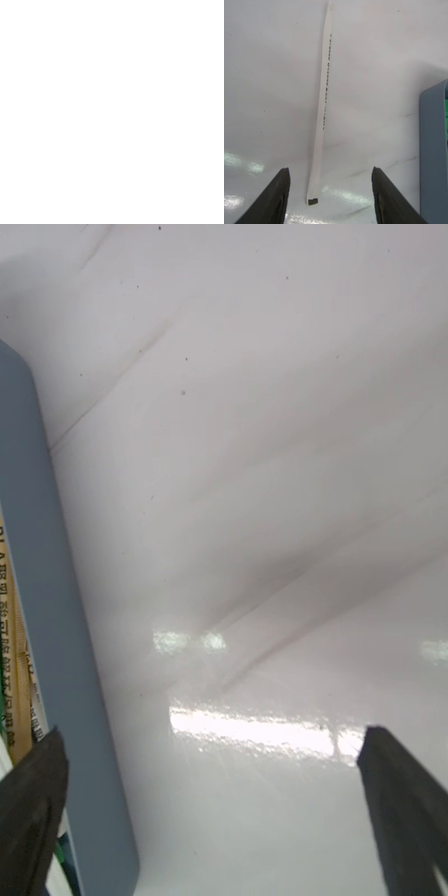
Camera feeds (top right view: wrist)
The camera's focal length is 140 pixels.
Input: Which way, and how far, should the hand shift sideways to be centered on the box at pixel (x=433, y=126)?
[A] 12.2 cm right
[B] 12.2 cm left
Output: A
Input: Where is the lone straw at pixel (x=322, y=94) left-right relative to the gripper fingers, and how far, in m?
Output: 0.011 m left
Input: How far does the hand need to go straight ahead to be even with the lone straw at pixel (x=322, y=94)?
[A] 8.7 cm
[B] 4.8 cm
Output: A
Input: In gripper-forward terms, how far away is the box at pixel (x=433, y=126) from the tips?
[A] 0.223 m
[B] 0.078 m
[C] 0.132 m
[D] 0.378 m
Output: B
